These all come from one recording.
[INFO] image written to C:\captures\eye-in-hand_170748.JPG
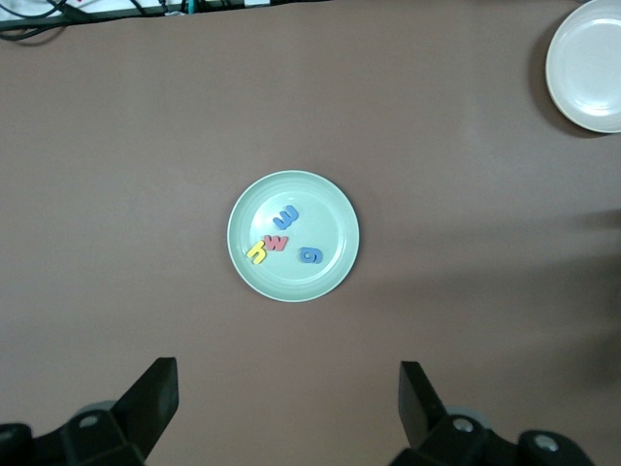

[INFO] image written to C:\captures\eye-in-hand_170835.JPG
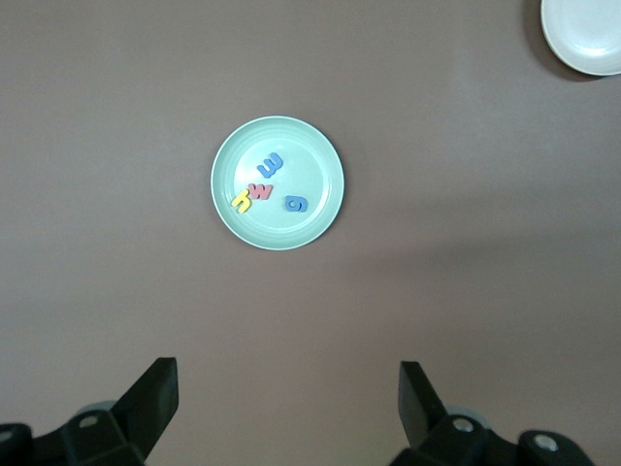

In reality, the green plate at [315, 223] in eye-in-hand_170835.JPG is 0.200 m wide.
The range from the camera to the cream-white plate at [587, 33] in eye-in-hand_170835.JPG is 0.553 m.
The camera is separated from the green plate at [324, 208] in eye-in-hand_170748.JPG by 0.585 m.
